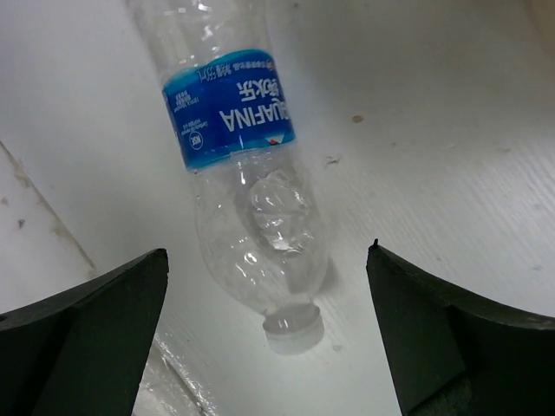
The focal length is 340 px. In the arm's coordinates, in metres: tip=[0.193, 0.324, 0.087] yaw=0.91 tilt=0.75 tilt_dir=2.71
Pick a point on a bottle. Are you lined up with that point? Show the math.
Bottle: pixel (261, 231)
Where the gripper would land, going straight down: (292, 226)
Gap right in the picture ≈ -0.020 m
Gap up in the picture ≈ -0.004 m
Picture right, in the arm's axes = (cos(yaw), sin(yaw)) = (cos(0.91), sin(0.91)) = (0.614, 0.790)
Picture up, in the arm's axes = (-sin(yaw), cos(yaw)) = (-0.790, 0.614)
Move = gap right · picture right + gap up · picture up = -0.020 · (0.614, 0.790) + (-0.004) · (-0.790, 0.614) = (-0.009, -0.018) m
Goal = tip + move = (0.193, 0.324) + (-0.009, -0.018) = (0.184, 0.306) m
Length of the move = √((-0.009)² + (-0.018)²) = 0.02012 m
Lined up (within 0.02 m)? 0.02012 ≥ 0.02, so no
